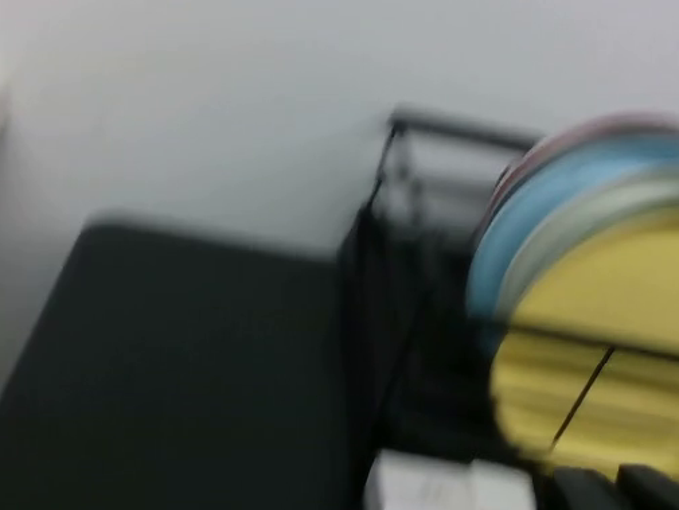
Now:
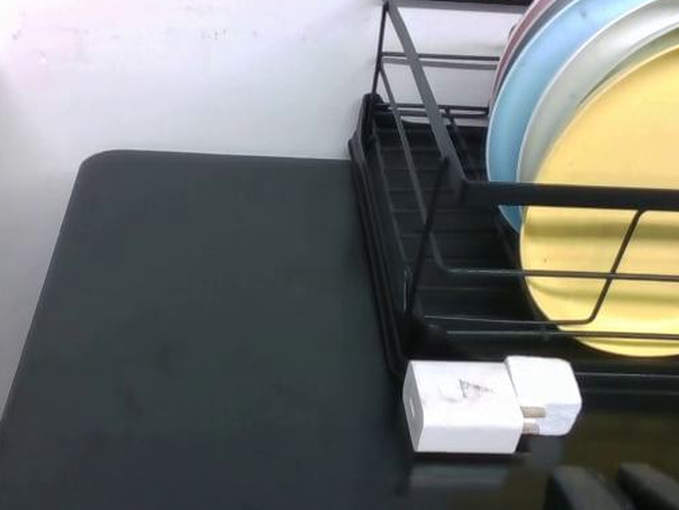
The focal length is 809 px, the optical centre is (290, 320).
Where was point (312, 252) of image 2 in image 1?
[295, 339]
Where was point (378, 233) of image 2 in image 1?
[361, 332]
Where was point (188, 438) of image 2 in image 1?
[150, 502]
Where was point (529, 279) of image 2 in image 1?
[498, 399]
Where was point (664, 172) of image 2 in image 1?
[634, 325]
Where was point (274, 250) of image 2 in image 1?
[260, 331]
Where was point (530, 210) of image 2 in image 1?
[506, 340]
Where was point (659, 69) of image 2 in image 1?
[642, 232]
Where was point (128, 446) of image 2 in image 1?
[90, 501]
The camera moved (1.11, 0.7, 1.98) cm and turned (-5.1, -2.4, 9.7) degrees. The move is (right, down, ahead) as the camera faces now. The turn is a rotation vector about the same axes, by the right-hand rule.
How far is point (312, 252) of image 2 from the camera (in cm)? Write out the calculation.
In image 1: (295, 339)
Lens distortion: small
Corrected for the turn = (295, 339) rotated by (5.1, 2.4, -9.7) degrees = (326, 263)
Disparity in x = 326 − 312 = 14 px
Pixels from centre = 326 − 290 = 36 px
Depth = (focal length × move right − pixels from centre × move ahead) ÷ disparity = (809 × 1.11 − 36 × 1.98) ÷ 14 = (897.99 − 71.28) ÷ 14 = 826.71 ÷ 14 = 59.1 cm
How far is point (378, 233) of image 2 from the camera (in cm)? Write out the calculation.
In image 1: (361, 332)
Lens distortion: small
Corrected for the turn = (361, 332) rotated by (5.1, 2.4, -9.7) degrees = (390, 245)
Disparity in x = 390 − 378 = 12 px
Pixels from centre = 390 − 290 = 100 px
Depth = (focal length × move right − pixels from centre × move ahead) ÷ disparity = (809 × 1.11 − 100 × 1.98) ÷ 12 = (897.99 − 198) ÷ 12 = 699.99 ÷ 12 = 58.3 cm
